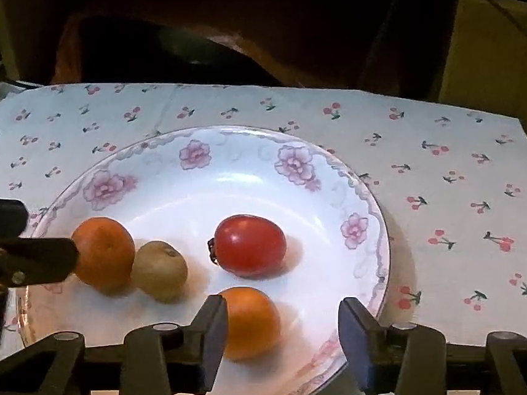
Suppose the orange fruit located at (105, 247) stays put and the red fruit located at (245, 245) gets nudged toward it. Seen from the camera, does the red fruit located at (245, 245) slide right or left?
left
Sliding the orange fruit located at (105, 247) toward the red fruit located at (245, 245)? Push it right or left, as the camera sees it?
right
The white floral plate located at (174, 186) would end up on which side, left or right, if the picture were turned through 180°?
right
